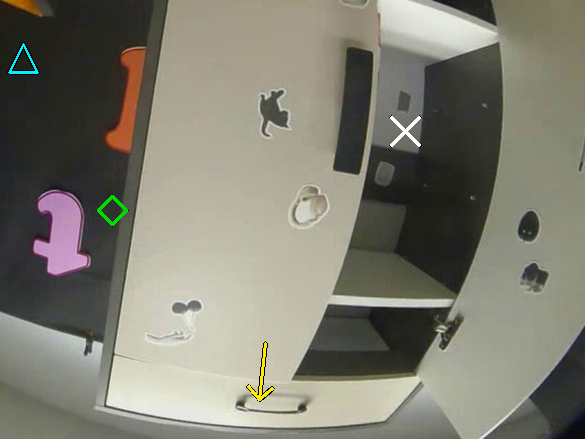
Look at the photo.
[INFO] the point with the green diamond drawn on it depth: 929mm
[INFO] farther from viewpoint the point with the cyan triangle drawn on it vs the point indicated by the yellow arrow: The point with the cyan triangle drawn on it
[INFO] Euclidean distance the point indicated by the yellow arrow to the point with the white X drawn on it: 682mm
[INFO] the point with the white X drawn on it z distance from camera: 812mm
